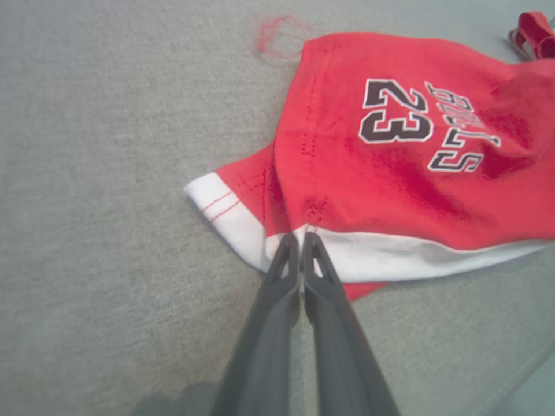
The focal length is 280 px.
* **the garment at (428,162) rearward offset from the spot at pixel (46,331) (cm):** 4
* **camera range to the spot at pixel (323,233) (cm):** 12
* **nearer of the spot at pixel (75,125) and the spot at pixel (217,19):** spot at pixel (75,125)
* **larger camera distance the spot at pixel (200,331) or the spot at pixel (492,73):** spot at pixel (492,73)
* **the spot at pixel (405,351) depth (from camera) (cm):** 13
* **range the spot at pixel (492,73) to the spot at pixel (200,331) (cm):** 20
